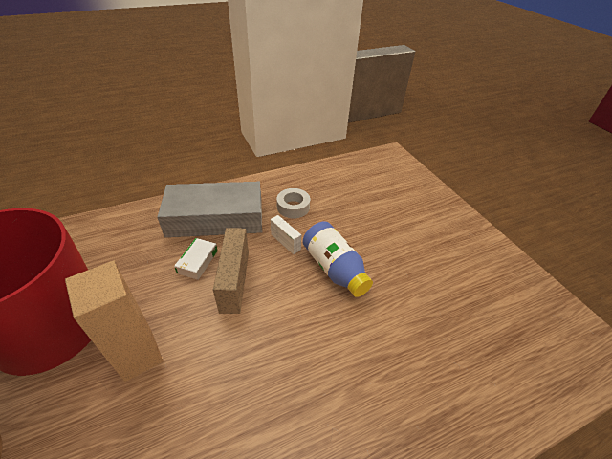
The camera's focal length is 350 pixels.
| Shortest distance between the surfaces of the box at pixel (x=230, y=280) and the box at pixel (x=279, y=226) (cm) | 4.8 cm |
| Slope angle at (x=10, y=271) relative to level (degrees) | 86 deg |
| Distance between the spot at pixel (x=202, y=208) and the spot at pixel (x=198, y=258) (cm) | 7.7 cm |
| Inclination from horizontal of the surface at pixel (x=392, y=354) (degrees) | 0 deg |
